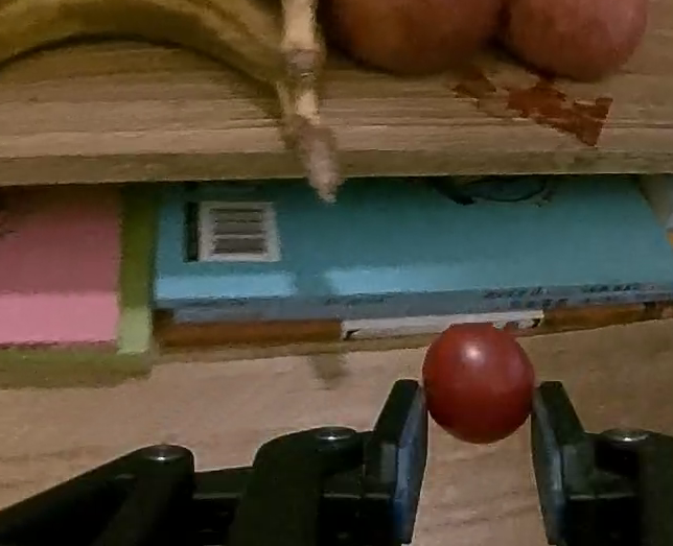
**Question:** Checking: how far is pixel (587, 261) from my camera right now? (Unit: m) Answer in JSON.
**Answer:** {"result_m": 0.299}

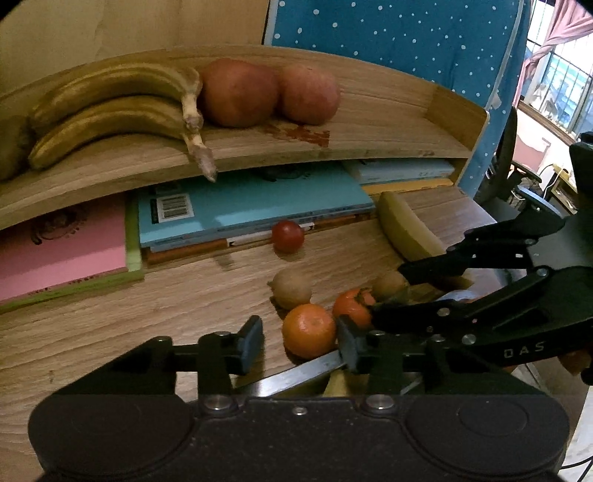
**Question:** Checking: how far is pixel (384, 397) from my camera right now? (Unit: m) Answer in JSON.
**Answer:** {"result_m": 0.059}

